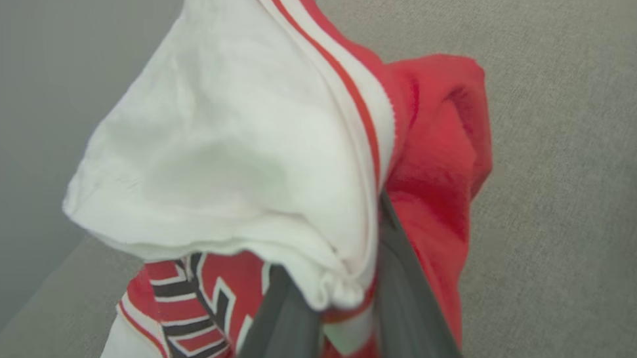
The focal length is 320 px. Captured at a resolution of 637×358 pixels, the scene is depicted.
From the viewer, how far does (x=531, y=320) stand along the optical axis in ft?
0.590

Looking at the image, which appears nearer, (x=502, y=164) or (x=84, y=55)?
(x=502, y=164)

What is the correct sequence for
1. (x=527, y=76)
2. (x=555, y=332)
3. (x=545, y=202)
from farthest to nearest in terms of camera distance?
(x=527, y=76) > (x=545, y=202) > (x=555, y=332)

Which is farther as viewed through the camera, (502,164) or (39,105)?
(39,105)

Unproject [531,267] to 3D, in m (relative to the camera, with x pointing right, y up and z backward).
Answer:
(0.132, -0.055, -0.191)

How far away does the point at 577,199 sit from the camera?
204 millimetres

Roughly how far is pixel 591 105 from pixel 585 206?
0.090 m

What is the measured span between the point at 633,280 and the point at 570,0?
10.84 inches

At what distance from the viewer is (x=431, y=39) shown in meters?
0.298

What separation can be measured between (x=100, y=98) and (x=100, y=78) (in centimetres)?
2.9

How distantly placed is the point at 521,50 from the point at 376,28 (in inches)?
5.49

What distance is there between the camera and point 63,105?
400mm

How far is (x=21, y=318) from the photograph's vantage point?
0.245 metres

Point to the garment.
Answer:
[231,151]

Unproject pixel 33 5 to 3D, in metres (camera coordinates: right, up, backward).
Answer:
(-0.295, 0.179, -0.321)

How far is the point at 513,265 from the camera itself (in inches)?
7.61

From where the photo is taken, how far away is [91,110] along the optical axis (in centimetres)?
42.7

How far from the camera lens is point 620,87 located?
23.7 cm
